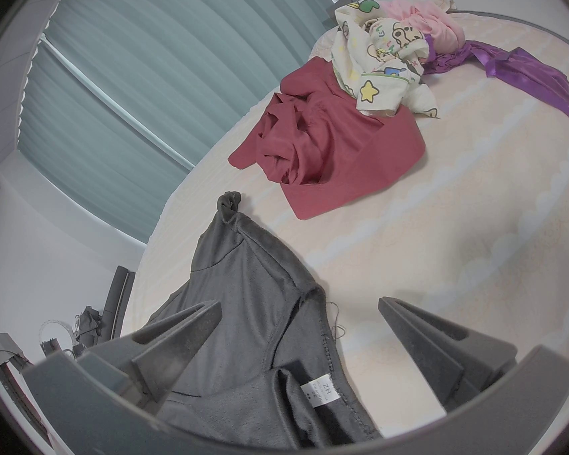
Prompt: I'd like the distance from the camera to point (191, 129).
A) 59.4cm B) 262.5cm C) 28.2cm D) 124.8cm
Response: D) 124.8cm

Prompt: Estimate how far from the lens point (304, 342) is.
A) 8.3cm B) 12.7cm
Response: B) 12.7cm

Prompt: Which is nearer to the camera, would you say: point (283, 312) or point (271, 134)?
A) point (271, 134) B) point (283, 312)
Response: B) point (283, 312)

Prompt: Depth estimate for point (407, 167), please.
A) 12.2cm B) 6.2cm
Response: A) 12.2cm

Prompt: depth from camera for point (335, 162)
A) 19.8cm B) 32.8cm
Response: A) 19.8cm

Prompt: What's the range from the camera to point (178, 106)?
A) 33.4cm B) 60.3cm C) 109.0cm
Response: C) 109.0cm

